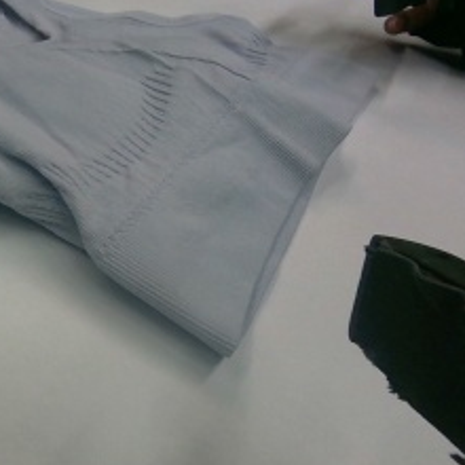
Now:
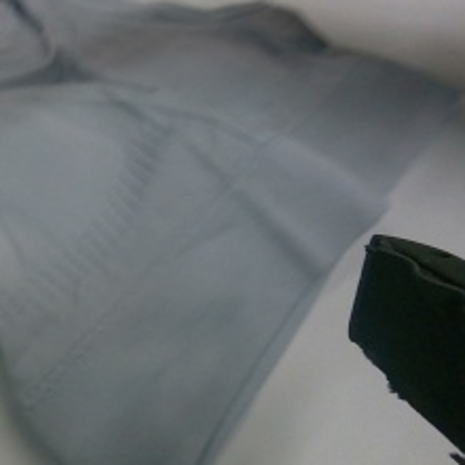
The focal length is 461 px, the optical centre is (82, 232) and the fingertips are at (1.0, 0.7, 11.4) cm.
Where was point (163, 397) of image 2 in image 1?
[214, 251]
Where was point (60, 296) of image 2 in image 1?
[115, 176]
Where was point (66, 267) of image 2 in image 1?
[114, 157]
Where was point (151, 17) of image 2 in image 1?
[125, 21]
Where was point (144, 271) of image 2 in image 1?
[179, 162]
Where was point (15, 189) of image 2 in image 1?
[57, 105]
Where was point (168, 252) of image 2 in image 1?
[194, 151]
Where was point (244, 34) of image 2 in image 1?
[205, 35]
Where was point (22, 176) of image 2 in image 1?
[60, 97]
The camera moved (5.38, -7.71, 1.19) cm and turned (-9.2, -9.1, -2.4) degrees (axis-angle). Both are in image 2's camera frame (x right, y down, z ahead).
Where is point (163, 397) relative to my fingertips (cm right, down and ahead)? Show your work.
Match in image 1: (214, 251)
Lens distortion: small
Without the rotation = (214, 251) rotated by (9.2, 9.1, 2.4) degrees = (299, 183)
Parallax in y = 183 - 397 = -214 px
Pixels from centre = 183 - 232 = -49 px
Depth = (focal length * move down - pixels from centre * move ahead) / parallax = (461 * (-7.71) - (-49) * 1.19) / (-214) = (-3554.31 - (-58.31)) / (-214) = -3496 / (-214) = 16.3 cm
Right of the camera = (x - centre x) * depth / focal length = (163 - 82) * 16.3 / 461 = 2.9 cm
Down from the camera = (y - centre y) * depth / focal length = (397 - 232) * 16.3 / 461 = 5.8 cm
Offset = (right, down, depth) - fingertips = (2.9, 5.8, 16.3) - (1.0, 0.7, 11.4) = (1.9, 5.1, 4.9) cm
Between the fingers? no
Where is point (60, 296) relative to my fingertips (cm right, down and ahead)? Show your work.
Match in image 1: (115, 176)
Lens distortion: small
Without the rotation = (115, 176) rotated by (9.2, 9.1, 2.4) degrees = (197, 99)
Parallax in y = 99 - 296 = -197 px
Pixels from centre = 99 - 232 = -133 px
Depth = (focal length * move down - pixels from centre * move ahead) / parallax = (461 * (-7.71) - (-133) * 1.19) / (-197) = (-3554.31 - (-158.27)) / (-197) = -3396.04 / (-197) = 17.2 cm
Right of the camera = (x - centre x) * depth / focal length = (60 - 82) * 17.2 / 461 = -0.8 cm
Down from the camera = (y - centre y) * depth / focal length = (296 - 232) * 17.2 / 461 = 2.4 cm
Offset = (right, down, depth) - fingertips = (-0.8, 2.4, 17.2) - (1.0, 0.7, 11.4) = (-1.8, 1.7, 5.8) cm
Between the fingers? no
